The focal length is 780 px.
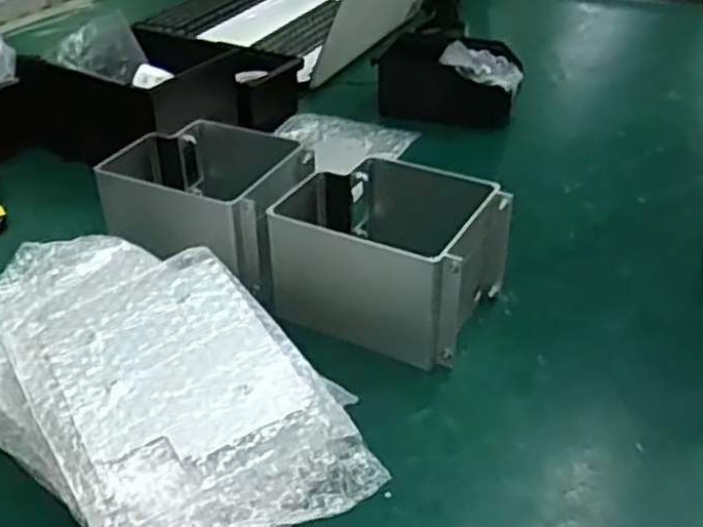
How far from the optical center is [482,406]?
22.95 inches

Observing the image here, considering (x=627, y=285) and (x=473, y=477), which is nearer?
(x=473, y=477)

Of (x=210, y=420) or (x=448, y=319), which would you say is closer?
(x=210, y=420)

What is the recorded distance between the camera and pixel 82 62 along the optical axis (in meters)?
0.892

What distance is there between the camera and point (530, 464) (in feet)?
1.736

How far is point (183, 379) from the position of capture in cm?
46.1

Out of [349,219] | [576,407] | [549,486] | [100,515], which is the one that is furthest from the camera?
[349,219]

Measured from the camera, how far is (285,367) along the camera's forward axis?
1.538 feet

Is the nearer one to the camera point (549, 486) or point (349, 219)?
point (549, 486)

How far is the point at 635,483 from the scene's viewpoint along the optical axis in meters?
0.504

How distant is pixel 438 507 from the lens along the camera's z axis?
50.5 cm

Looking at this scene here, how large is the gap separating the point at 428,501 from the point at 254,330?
0.159 meters

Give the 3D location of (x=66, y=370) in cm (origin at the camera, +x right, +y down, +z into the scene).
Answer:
(-17.4, 6.6, 46.7)

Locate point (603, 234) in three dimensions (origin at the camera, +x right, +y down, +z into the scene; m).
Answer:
(0.240, -0.028, 0.758)

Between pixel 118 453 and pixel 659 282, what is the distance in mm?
475

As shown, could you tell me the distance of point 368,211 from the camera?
0.713 metres

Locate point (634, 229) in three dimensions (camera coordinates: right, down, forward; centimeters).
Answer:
(26.9, -3.3, 75.6)

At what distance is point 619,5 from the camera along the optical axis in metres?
1.424

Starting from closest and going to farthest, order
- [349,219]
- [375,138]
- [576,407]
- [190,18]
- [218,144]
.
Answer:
[576,407] < [349,219] < [218,144] < [375,138] < [190,18]

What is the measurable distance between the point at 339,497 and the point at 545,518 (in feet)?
0.472

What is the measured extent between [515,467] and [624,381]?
0.392 ft

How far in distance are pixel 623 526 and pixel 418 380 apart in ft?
0.591

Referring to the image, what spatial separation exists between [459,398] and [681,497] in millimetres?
162
